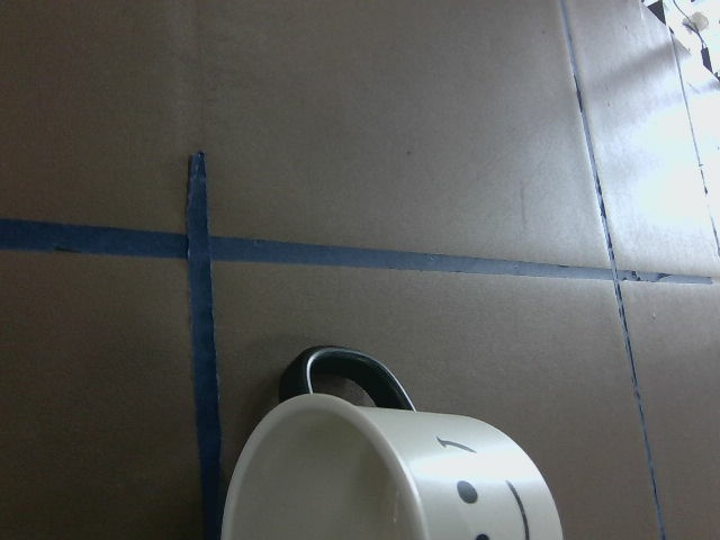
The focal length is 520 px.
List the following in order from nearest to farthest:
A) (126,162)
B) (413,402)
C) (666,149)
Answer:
(126,162) → (413,402) → (666,149)

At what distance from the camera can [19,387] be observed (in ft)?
0.519

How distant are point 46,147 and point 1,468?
0.335 feet

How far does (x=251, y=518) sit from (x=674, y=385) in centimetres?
48.4

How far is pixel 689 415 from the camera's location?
1.748ft

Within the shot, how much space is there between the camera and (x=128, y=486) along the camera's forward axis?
173 mm

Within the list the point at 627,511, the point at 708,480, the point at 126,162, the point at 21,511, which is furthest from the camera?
the point at 708,480

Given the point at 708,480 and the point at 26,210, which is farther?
the point at 708,480

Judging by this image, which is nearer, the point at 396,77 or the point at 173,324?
the point at 173,324

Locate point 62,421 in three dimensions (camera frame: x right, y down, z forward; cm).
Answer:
(-9.4, 4.7, 16.4)

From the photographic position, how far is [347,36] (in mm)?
287

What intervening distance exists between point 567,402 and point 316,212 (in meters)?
0.244

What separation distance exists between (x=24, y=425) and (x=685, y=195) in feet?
2.435

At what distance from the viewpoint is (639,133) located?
1.934 ft

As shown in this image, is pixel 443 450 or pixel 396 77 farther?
pixel 396 77

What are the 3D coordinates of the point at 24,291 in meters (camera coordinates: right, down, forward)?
(-0.105, 0.006, 0.163)

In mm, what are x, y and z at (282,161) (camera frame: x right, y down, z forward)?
(-36, -51, 242)

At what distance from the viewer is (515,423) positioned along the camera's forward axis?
1.070 ft

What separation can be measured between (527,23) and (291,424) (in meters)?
0.407

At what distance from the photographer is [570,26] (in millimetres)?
511

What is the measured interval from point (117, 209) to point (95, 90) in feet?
0.148

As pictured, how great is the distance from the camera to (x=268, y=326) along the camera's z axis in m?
0.220

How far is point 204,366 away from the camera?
0.651 ft
